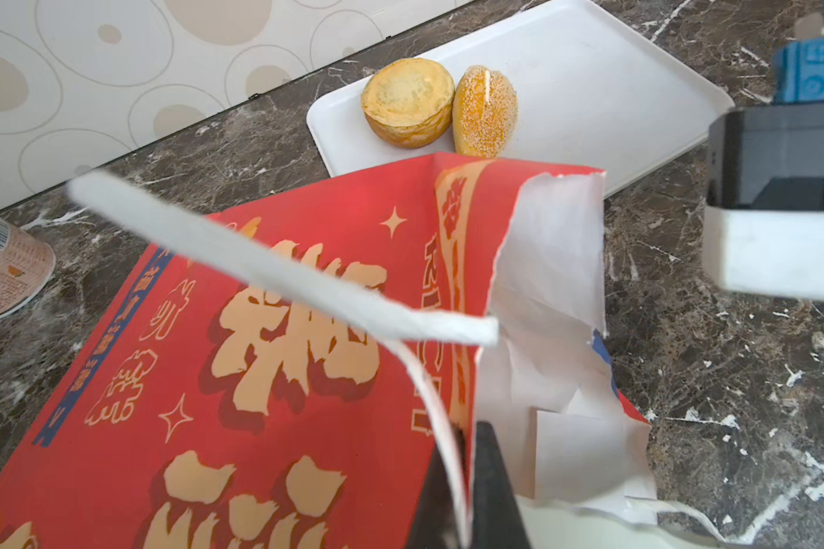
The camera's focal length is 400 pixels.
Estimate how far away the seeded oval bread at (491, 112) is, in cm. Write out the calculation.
Actual span ≈ 5.9 cm
Opposite edges: (452, 107), (517, 116)
Apparent span = √((517 − 452)² + (116 − 107)²) = 66 px
Depth = focal length × actual span / apparent span = 400 × 5.9 / 66 = 35.8 cm
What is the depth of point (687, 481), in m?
0.24
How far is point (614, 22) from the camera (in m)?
0.48
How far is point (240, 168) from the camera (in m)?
0.41
